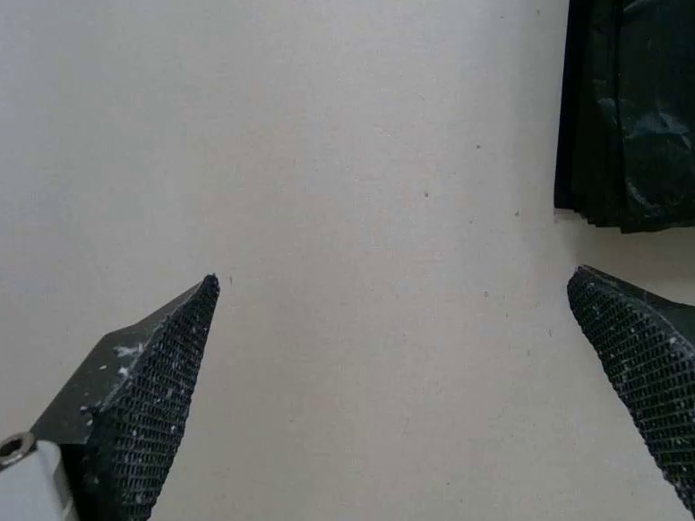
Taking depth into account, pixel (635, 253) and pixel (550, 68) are 19.1 cm apart.
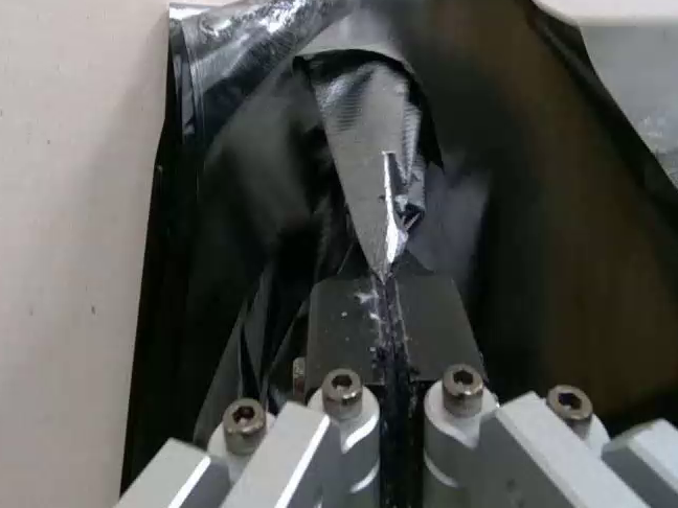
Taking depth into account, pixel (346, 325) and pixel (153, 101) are 28.0 cm apart.
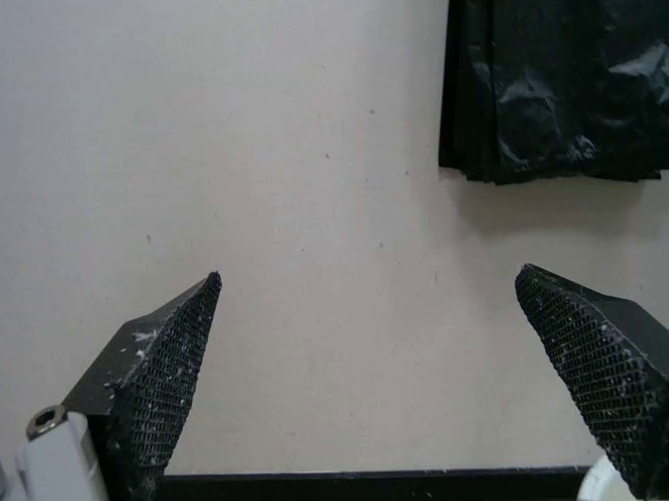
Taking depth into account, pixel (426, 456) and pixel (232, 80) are 49.1 cm apart.
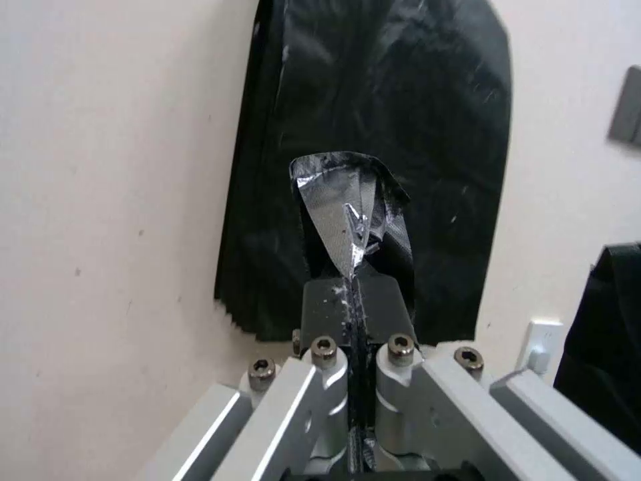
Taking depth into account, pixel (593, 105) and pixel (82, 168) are 72.0 cm apart.
